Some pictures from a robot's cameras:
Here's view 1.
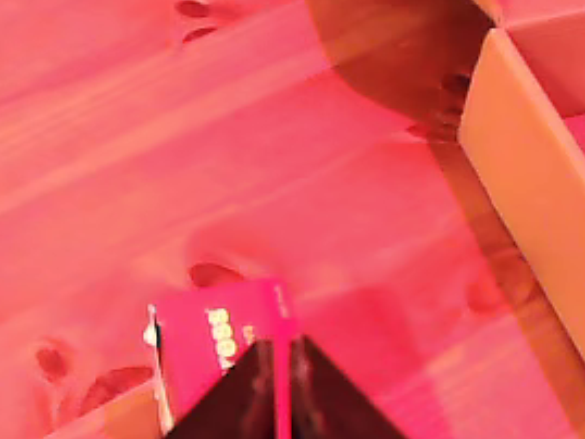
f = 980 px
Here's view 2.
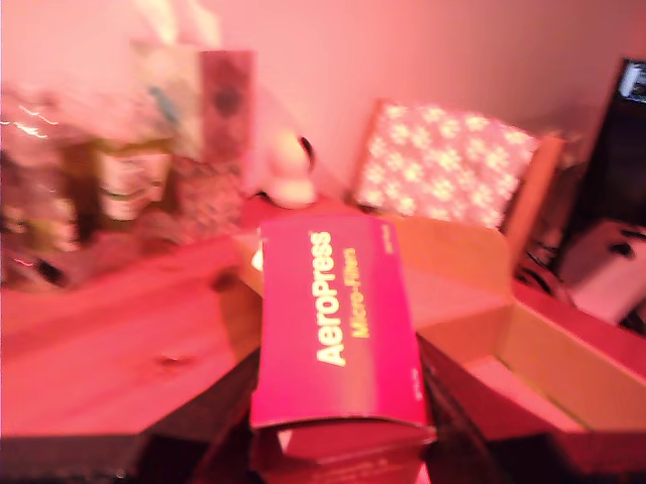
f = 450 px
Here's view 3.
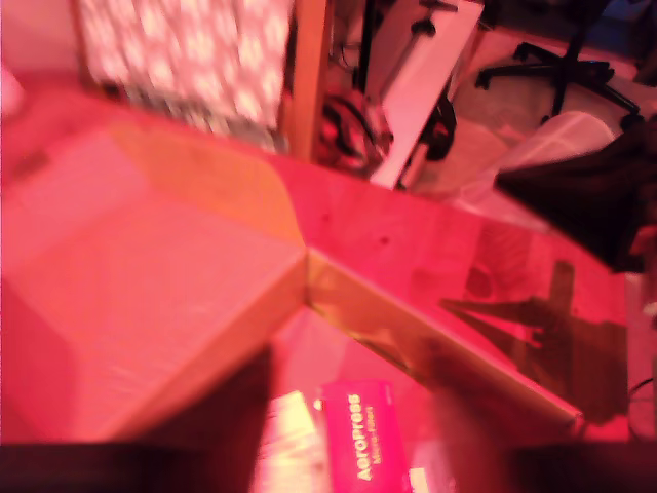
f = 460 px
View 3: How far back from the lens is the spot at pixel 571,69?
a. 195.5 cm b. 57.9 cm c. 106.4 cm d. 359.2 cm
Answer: a
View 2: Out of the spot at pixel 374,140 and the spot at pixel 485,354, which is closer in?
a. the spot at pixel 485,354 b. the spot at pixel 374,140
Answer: a
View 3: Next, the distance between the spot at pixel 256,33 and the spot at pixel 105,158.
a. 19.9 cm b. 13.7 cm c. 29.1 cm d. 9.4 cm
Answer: a
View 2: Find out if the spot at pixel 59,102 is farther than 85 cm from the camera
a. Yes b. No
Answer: b
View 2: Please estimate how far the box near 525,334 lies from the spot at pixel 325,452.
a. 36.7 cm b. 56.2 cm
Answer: a
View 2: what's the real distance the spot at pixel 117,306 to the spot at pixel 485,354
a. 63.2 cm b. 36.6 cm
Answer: b
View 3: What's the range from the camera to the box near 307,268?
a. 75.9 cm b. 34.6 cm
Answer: b
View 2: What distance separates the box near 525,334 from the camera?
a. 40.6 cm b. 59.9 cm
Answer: a
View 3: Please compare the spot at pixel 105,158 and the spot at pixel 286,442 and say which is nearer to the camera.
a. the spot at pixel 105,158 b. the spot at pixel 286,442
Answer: b
